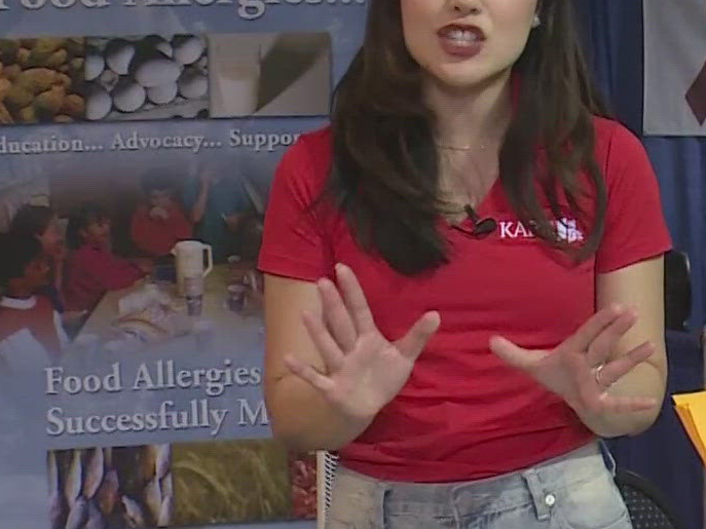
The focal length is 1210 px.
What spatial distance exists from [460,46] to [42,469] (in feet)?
8.57

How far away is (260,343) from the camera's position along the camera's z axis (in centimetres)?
333

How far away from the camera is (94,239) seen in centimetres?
337

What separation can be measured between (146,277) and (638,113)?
249cm

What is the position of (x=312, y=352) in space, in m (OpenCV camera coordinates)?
(-0.03, 0.07, 1.01)

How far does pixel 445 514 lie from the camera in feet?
3.45

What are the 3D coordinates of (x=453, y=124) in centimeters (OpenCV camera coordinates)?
(9, -13, 111)

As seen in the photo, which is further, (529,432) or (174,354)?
(174,354)

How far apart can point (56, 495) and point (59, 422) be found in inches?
7.8

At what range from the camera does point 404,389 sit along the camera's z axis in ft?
3.51

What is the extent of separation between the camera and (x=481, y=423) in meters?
1.06

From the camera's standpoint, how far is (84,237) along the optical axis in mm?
3369

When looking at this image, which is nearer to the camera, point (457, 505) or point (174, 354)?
point (457, 505)

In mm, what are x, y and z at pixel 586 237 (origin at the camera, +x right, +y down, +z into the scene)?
(210, -24, 1068)

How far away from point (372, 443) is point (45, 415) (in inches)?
95.5

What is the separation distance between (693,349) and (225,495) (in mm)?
1352

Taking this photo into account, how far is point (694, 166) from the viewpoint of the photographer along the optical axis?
5.05 m

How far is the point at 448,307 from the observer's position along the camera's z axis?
106cm

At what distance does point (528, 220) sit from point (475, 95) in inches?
5.2

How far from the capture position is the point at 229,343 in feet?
11.0
